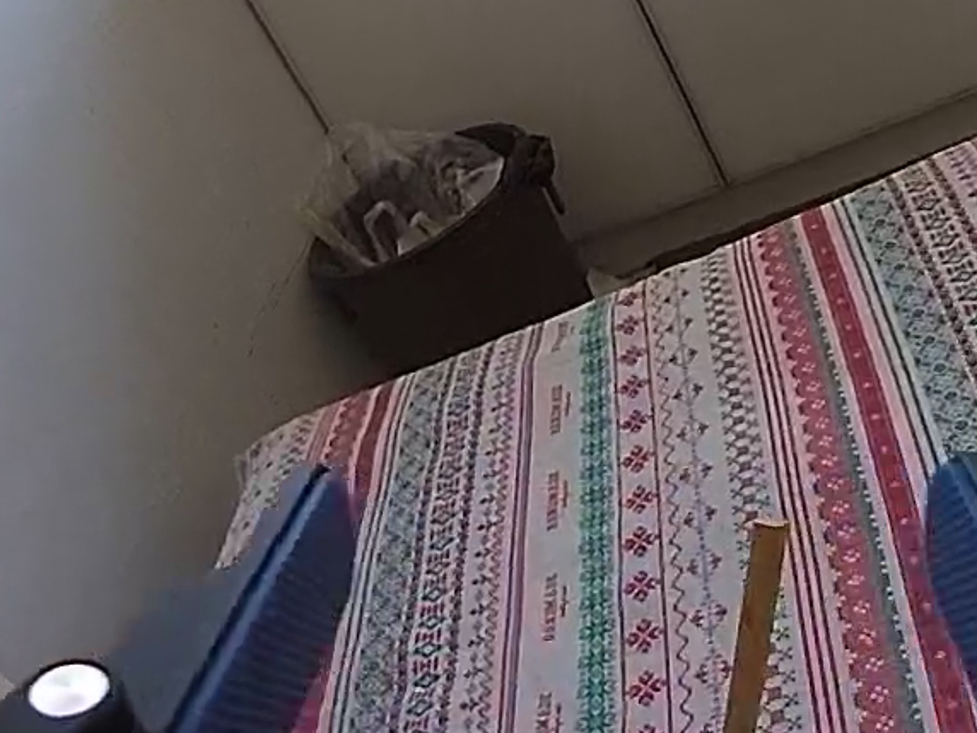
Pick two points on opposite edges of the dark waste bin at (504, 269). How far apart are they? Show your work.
Actual span ~ 25.6 cm
Opposite edges: (326, 295), (559, 201)
Apparent span = sqrt((559 - 326)**2 + (295 - 201)**2) = 251 px
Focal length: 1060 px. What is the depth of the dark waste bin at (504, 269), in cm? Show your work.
Distance from the camera = focal length * actual span / apparent span = 1060 * 25.6 / 251 = 108.1 cm
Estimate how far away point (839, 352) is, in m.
0.551
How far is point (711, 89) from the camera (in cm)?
116.8
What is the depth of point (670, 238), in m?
1.263
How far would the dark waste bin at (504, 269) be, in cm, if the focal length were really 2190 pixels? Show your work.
Distance from the camera = focal length * actual span / apparent span = 2190 * 25.6 / 251 = 223.4 cm
